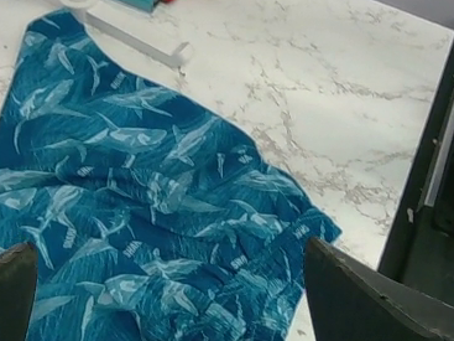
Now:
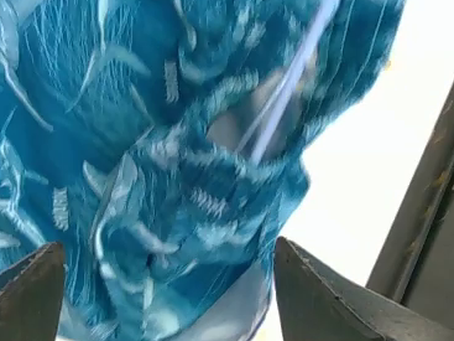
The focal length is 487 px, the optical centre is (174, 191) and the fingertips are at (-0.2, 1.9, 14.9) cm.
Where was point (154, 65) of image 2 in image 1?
out of view
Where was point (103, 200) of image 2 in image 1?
out of view
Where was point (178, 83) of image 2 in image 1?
out of view
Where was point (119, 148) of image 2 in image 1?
out of view
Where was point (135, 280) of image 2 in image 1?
out of view
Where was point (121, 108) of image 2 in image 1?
out of view
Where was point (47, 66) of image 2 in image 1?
out of view
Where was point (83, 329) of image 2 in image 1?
out of view
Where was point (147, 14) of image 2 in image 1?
[116, 325]
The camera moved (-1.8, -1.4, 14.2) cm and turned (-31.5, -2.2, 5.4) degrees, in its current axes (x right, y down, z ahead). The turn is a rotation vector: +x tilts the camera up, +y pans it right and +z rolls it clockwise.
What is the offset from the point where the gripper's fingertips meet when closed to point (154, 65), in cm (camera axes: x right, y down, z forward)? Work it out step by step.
Match in image 1: out of view, so can't triangulate
Depth by eye ≈ 31.2 cm
Right of the camera = (x − centre x) × depth ÷ focal length = (154 − 174) × 31.2 ÷ 487 = -1.3 cm
Down from the camera = (y − centre y) × depth ÷ focal length = (65 − 191) × 31.2 ÷ 487 = -8.1 cm
From the fingertips = (right, down, depth) − fingertips = (-1.3, -8.1, 31.2) − (-0.2, 1.9, 14.9) = (-1.1, -10.0, 16.3) cm
Is that point where the fingertips would close? no
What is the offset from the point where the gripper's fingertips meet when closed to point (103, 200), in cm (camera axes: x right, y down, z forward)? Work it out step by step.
Match in image 1: out of view, so can't triangulate
Depth by eye ≈ 28.2 cm
Right of the camera = (x − centre x) × depth ÷ focal length = (103 − 174) × 28.2 ÷ 487 = -4.1 cm
Down from the camera = (y − centre y) × depth ÷ focal length = (200 − 191) × 28.2 ÷ 487 = 0.5 cm
From the fingertips = (right, down, depth) − fingertips = (-4.1, 0.5, 28.2) − (-0.2, 1.9, 14.9) = (-3.9, -1.4, 13.3) cm
Is that point where the fingertips would close? no
